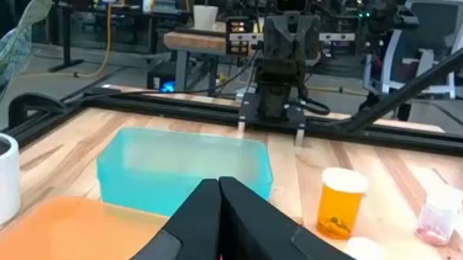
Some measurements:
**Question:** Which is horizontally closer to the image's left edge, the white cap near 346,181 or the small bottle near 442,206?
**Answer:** the white cap

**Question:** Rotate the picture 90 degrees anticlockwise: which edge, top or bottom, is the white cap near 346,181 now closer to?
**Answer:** top

